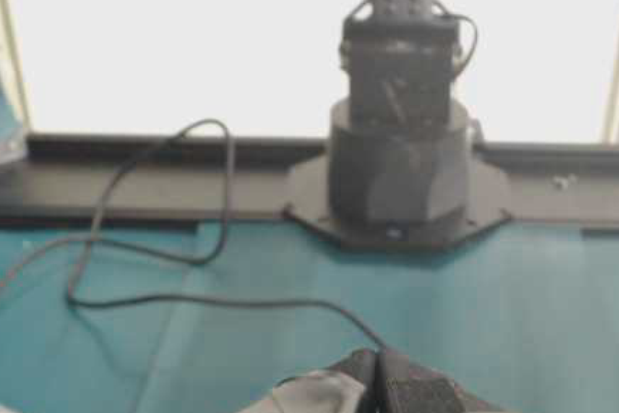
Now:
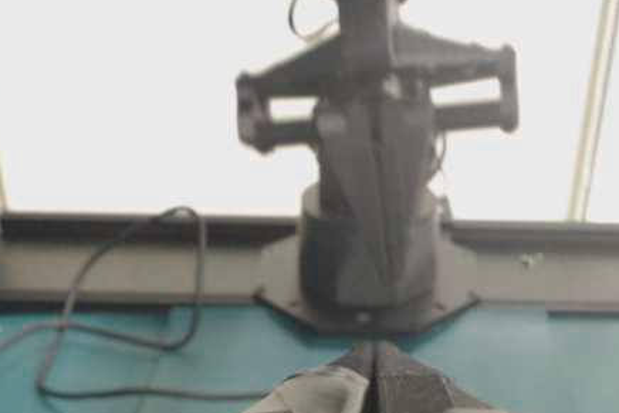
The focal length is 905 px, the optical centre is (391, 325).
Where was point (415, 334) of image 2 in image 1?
[446, 249]
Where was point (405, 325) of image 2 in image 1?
[436, 240]
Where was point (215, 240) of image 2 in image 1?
[243, 159]
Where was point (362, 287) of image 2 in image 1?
[392, 202]
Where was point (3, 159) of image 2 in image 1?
[28, 88]
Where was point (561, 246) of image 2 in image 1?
[595, 167]
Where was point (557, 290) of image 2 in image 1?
[591, 209]
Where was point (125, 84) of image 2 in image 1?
[150, 10]
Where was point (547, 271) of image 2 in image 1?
[580, 192]
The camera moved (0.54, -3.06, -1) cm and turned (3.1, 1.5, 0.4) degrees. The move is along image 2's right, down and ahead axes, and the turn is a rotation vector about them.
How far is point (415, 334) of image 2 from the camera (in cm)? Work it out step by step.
In image 1: (446, 249)
Lens distortion: small
Without the rotation = (446, 249) rotated by (-3.1, -1.5, -0.4) degrees = (422, 298)
Parallax in y = 298 - 334 = -36 px
Pixels from centre = 298 - 325 = -27 px
Depth = (focal length × move down - pixels from centre × move ahead) / parallax = (905 × (-3.06) - (-27) × (-1)) / (-36) = (-2769.3 - 27) / (-36) = -2796.3 / (-36) = 77.7 cm
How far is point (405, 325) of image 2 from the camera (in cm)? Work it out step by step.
In image 1: (436, 240)
Lens distortion: small
Without the rotation = (436, 240) rotated by (-3.1, -1.5, -0.4) degrees = (412, 289)
Parallax in y = 289 - 325 = -36 px
Pixels from centre = 289 - 325 = -36 px
Depth = (focal length × move down - pixels from centre × move ahead) / parallax = (905 × (-3.06) - (-36) × (-1)) / (-36) = (-2769.3 - 36) / (-36) = -2805.3 / (-36) = 77.9 cm
